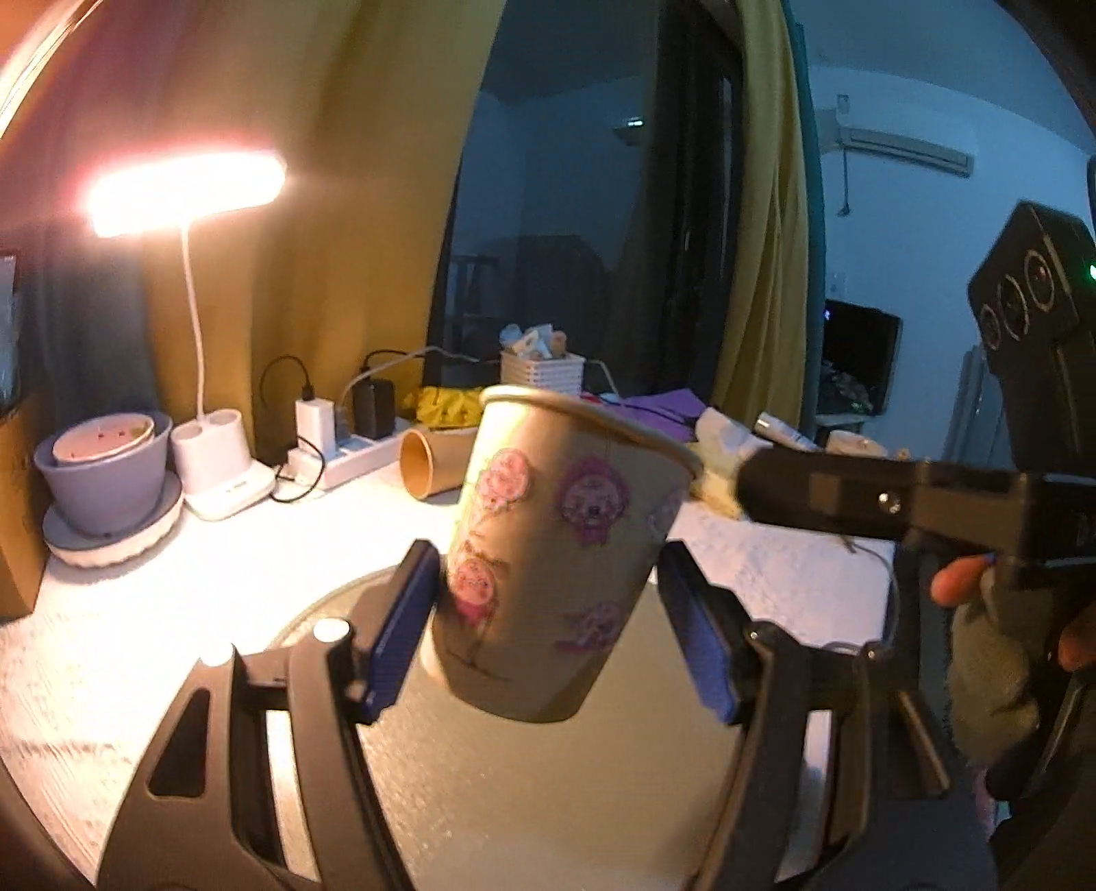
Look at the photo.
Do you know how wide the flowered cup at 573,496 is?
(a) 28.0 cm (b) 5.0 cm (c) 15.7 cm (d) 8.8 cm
(b)
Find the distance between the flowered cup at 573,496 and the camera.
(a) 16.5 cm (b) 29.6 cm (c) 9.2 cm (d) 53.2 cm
(c)
